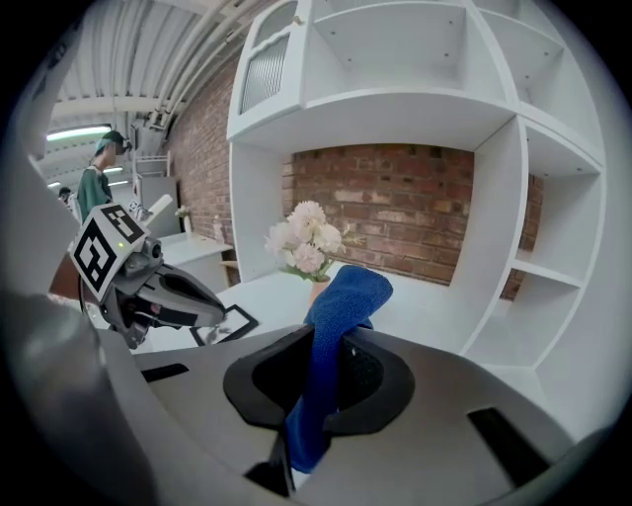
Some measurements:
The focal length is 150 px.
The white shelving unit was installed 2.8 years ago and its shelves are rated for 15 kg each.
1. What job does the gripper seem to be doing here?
Holding a blue cloth, perhaps for wiping
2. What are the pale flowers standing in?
A small pinkish pot
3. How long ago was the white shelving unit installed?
The white shelving unit was installed 2.8 years ago.
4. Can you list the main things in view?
Blue cloth, flowers, white shelving, brick wall, gripper, marker cube, person
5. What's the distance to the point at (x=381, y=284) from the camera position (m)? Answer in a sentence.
The picture puts the point at (x=381, y=284) at a depth of 0.116 metres.
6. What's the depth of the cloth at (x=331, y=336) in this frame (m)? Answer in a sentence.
Relative to the camera, the cloth at (x=331, y=336) sits at a depth of 0.085 metres.
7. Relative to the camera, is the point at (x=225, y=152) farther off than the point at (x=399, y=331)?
Yes.
